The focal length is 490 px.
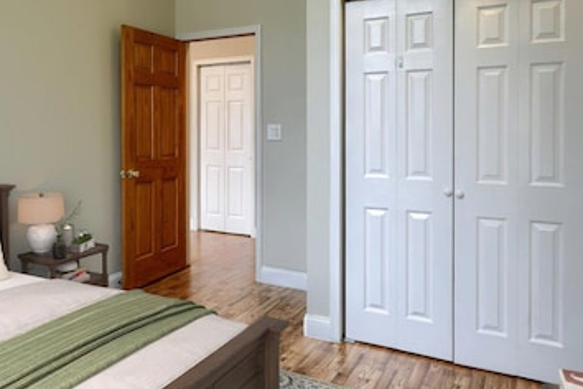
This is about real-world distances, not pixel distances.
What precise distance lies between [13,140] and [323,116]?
2.09 m

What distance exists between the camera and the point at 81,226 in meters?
3.85

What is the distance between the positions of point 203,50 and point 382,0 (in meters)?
4.05

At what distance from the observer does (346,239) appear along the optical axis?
10.5 feet

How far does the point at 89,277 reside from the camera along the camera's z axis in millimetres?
3432

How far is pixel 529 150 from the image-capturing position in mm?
2635

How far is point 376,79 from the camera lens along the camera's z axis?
2.97 m

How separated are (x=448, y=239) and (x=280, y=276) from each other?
1.90m

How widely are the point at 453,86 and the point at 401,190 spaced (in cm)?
67

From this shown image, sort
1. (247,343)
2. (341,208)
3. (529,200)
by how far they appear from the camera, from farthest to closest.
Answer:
(341,208) > (529,200) > (247,343)

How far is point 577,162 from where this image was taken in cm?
253

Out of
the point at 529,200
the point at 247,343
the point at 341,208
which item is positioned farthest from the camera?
the point at 341,208

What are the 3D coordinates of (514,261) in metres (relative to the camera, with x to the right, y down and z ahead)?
(1.20, 0.35, 2.73)

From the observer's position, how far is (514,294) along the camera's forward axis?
2.75m

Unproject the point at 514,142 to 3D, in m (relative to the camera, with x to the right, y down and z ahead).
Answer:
(1.19, -0.28, 2.66)

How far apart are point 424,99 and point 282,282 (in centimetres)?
222

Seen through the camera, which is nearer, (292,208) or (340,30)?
(340,30)

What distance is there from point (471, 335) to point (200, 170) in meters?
4.75

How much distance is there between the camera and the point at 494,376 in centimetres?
280

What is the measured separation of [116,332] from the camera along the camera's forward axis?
1.95m

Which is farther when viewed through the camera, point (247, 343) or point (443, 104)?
point (443, 104)

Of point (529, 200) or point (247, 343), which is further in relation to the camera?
point (529, 200)

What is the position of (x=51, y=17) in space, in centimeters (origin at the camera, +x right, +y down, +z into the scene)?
(-174, -129, 346)
